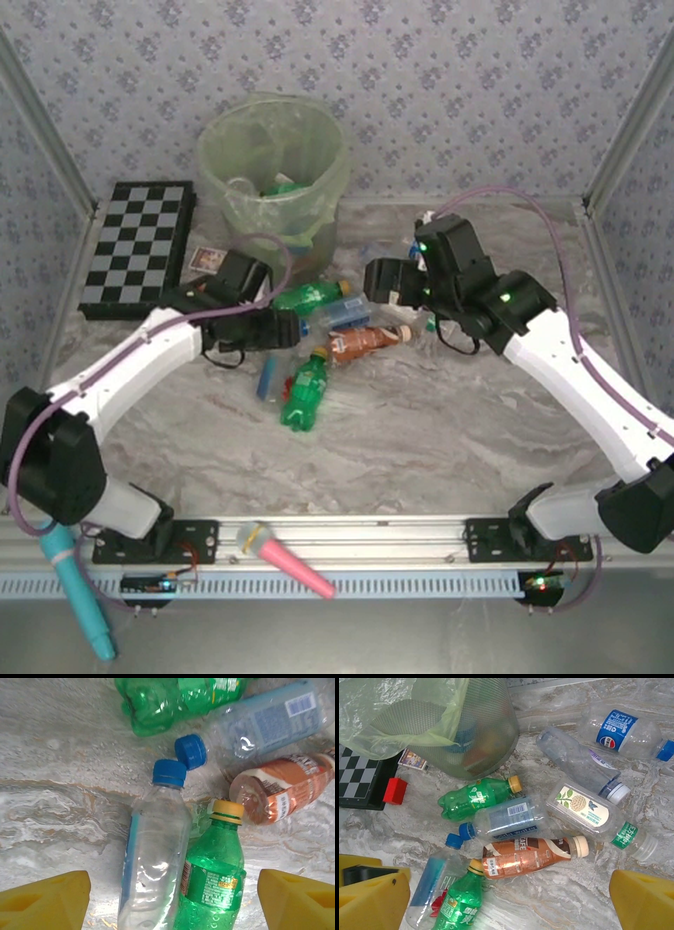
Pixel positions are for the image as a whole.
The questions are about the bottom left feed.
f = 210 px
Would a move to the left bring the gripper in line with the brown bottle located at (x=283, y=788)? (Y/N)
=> N
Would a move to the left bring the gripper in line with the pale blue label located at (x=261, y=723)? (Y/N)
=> N
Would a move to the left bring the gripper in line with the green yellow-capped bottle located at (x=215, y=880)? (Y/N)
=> N
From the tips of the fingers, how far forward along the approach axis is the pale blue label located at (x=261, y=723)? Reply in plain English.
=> Close to 128 millimetres.
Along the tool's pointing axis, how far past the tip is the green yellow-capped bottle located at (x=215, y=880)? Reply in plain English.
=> 62 millimetres from the fingertips.
